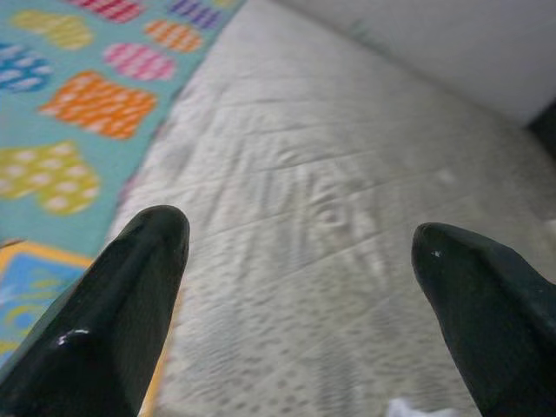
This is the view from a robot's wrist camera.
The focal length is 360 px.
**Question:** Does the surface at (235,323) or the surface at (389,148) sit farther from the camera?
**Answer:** The surface at (389,148).

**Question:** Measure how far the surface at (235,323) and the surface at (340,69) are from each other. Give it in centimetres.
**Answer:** 87.5 cm.

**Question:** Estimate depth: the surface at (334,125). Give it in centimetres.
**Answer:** 81.3 cm.

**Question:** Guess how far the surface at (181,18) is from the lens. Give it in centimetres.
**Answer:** 84.3 cm.

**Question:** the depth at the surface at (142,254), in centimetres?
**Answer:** 7.2 cm.

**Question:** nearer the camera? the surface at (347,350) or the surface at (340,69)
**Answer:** The surface at (347,350).

